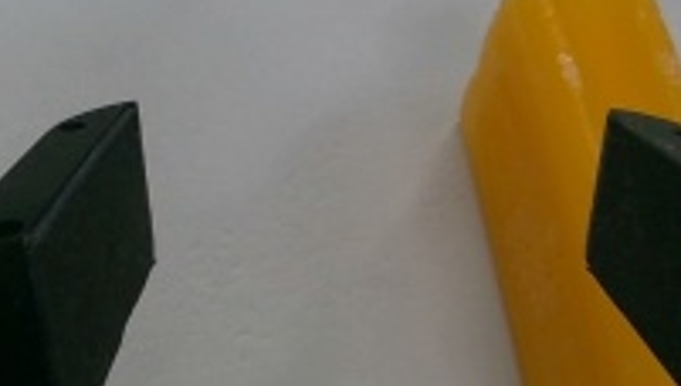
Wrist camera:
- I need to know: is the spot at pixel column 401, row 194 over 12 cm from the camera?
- yes
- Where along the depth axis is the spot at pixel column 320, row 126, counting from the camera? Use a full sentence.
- The spot at pixel column 320, row 126 is at a depth of 21.2 cm.
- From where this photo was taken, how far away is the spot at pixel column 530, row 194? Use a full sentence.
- Looking through the camera, the spot at pixel column 530, row 194 is about 16.3 cm away.
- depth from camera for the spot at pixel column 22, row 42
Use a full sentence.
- The depth of the spot at pixel column 22, row 42 is 21.6 cm.
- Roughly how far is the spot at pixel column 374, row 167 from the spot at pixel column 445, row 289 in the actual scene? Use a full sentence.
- Taking depth into account, the spot at pixel column 374, row 167 and the spot at pixel column 445, row 289 are 3.9 cm apart.
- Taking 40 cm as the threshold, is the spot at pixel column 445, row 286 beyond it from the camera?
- no
